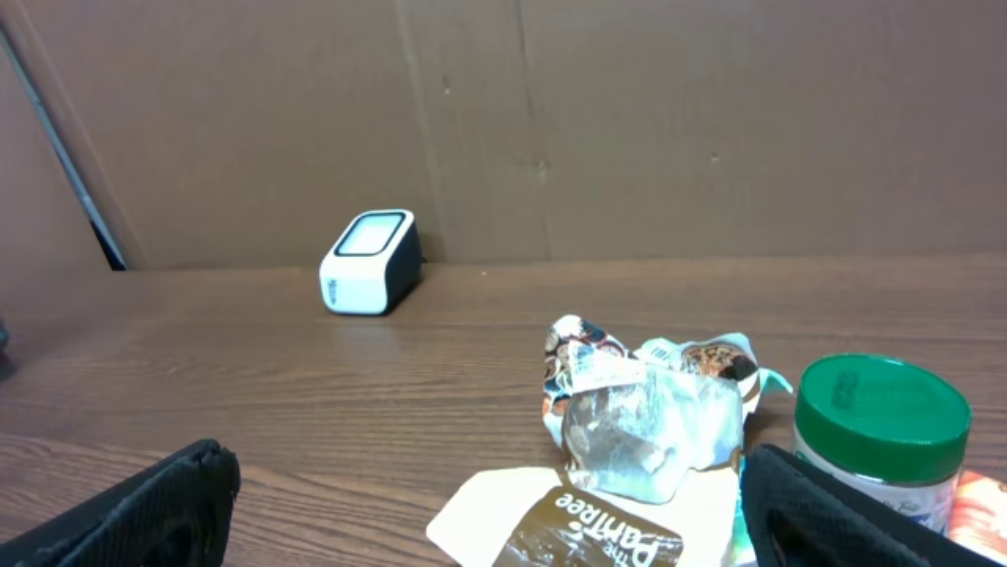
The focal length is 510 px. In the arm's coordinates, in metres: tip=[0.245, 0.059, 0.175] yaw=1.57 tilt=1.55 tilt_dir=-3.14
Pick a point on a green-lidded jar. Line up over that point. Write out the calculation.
Green-lidded jar: pixel (883, 418)
Spot straight below the gripper: below the picture
Error right in the picture ≈ 0.156 m
Error up in the picture ≈ 0.107 m
Picture right, in the arm's axes = (cos(yaw), sin(yaw)) = (cos(1.57), sin(1.57)) = (0.001, 1.000)
Picture up, in the arm's axes = (-sin(yaw), cos(yaw)) = (-1.000, 0.001)
Move = error right · picture right + error up · picture up = 0.156 · (0.001, 1.000) + 0.107 · (-1.000, 0.001) = (-0.107, 0.156) m
Target = tip + move = (0.245, 0.059) + (-0.107, 0.156) = (0.138, 0.215) m
Length of the move = √((-0.107)² + 0.156²) = 0.189 m
Lined up already (within 0.02 m)? 0.189 ≥ 0.02, so no
